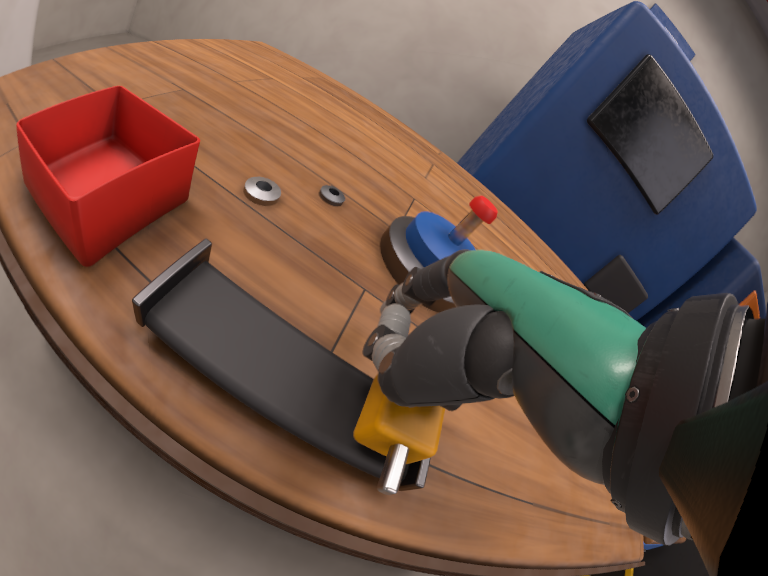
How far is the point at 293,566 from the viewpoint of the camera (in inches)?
25.23

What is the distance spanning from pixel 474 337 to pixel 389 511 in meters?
0.178

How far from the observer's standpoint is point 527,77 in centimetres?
174.0

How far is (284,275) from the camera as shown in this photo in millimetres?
268

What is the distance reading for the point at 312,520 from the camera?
0.154 metres

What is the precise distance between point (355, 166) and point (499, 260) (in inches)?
16.66

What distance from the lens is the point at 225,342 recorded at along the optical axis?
173 mm

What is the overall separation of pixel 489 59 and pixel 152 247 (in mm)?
2506

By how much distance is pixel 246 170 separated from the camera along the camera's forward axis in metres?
0.324

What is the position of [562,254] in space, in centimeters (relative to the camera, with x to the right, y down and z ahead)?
(81.7, -15.3, 121.6)

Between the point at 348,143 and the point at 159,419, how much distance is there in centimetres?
53.5

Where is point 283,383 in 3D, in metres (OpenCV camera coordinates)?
(-0.064, 0.061, 0.180)

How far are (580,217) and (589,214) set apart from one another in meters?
0.045

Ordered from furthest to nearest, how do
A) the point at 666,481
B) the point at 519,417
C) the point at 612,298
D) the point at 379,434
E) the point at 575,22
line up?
the point at 575,22
the point at 612,298
the point at 519,417
the point at 379,434
the point at 666,481

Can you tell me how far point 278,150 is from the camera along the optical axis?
1.273 feet

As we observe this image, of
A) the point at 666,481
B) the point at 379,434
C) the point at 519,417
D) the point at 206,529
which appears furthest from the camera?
the point at 206,529

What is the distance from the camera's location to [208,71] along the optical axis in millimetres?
438

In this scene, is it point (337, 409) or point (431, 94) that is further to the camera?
point (431, 94)

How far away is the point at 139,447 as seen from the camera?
24.30 inches

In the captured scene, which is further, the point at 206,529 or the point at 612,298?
the point at 612,298

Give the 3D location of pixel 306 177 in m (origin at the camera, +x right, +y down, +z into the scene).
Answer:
(-0.105, -0.150, 0.384)

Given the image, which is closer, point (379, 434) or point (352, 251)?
point (379, 434)

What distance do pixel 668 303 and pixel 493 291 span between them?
6.275 feet
